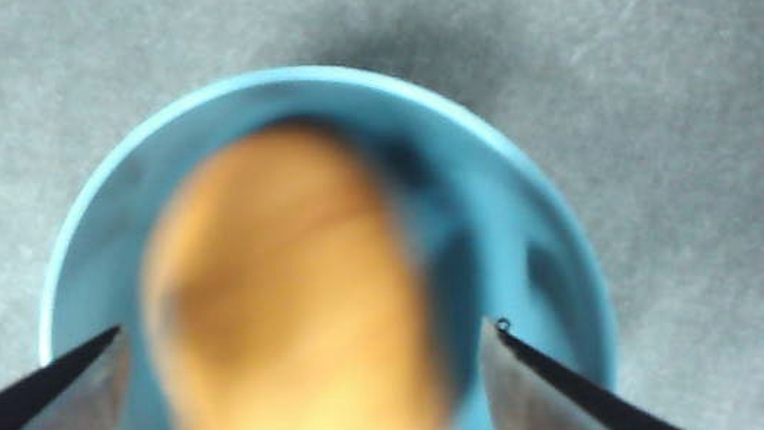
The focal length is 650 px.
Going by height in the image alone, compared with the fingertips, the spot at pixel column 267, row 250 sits higher.
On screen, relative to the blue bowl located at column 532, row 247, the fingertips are lower.
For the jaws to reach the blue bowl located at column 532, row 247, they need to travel 5 centimetres to the right, 1 centimetre up and 2 centimetres forward.
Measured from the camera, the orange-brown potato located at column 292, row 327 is 13 centimetres away.
